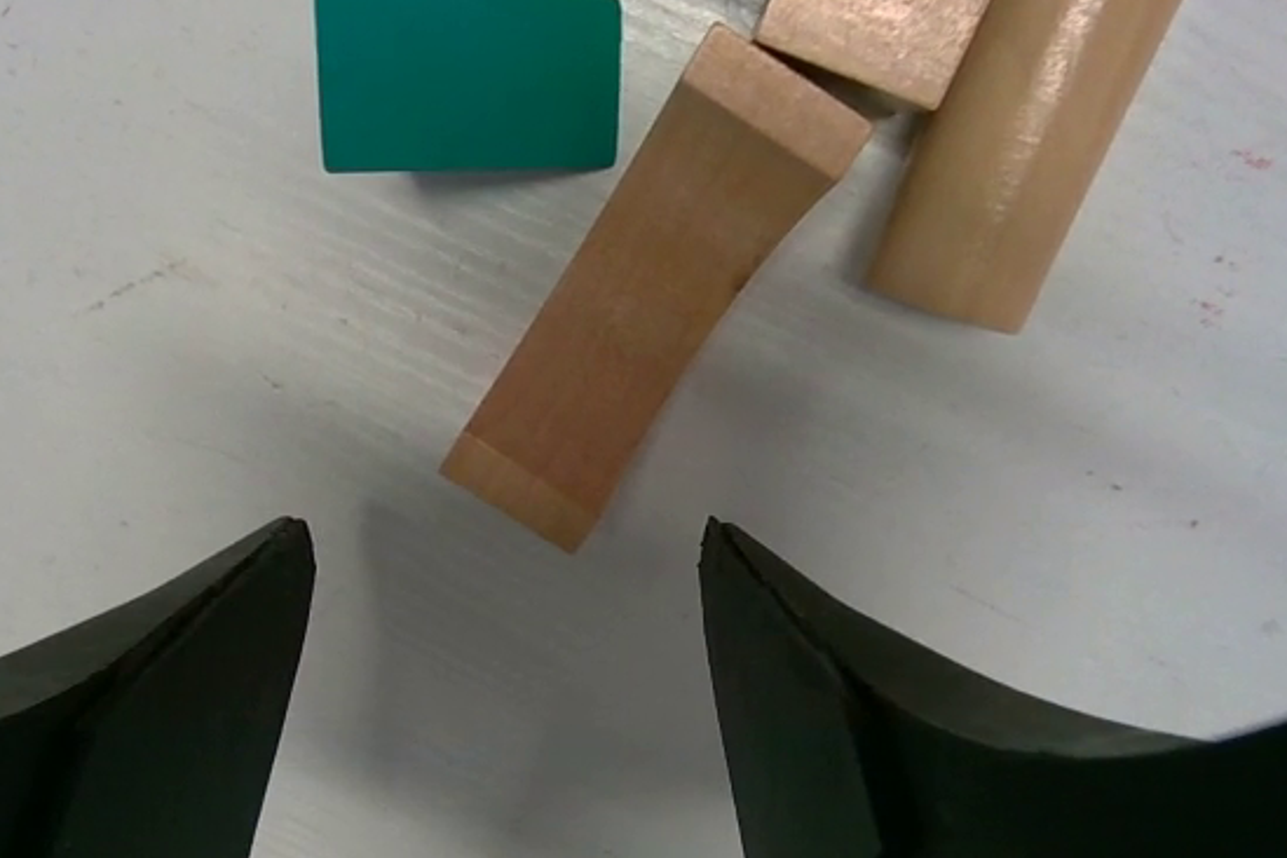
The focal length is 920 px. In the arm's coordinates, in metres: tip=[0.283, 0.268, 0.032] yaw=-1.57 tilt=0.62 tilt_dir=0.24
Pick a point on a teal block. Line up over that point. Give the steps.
Teal block: at (446, 71)
Going straight down, the gripper lands at: (528, 503)
Gap right in the picture ≈ -0.009 m
Gap up in the picture ≈ 0.073 m
Picture right, in the arm's axes = (cos(yaw), sin(yaw)) = (cos(-1.57), sin(-1.57)) = (0.001, -1.000)
Picture up, in the arm's axes = (-sin(yaw), cos(yaw)) = (1.000, 0.001)
Move = gap right × picture right + gap up × picture up = -0.009 × (0.001, -1.000) + 0.073 × (1.000, 0.001) = (0.073, 0.009) m
Target = tip + move = (0.283, 0.268) + (0.073, 0.009) = (0.356, 0.277) m
Length of the move = √(0.073² + 0.009²) = 0.074 m
Lined up before moving (within 0.02 m)? 0.074 ≥ 0.02, so no
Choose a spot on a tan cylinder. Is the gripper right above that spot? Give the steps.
Tan cylinder: at (1009, 153)
Going straight down, the gripper lands at: (528, 503)
Gap right in the picture ≈ 0.067 m
Gap up in the picture ≈ 0.062 m
Picture right, in the arm's axes = (cos(yaw), sin(yaw)) = (cos(-1.57), sin(-1.57)) = (0.001, -1.000)
Picture up, in the arm's axes = (-sin(yaw), cos(yaw)) = (1.000, 0.001)
Move = gap right × picture right + gap up × picture up = 0.067 × (0.001, -1.000) + 0.062 × (1.000, 0.001) = (0.062, -0.067) m
Target = tip + move = (0.283, 0.268) + (0.062, -0.067) = (0.345, 0.201) m
Length of the move = √(0.062² + (-0.067)²) = 0.091 m
Lined up (within 0.02 m)? 0.091 ≥ 0.02, so no
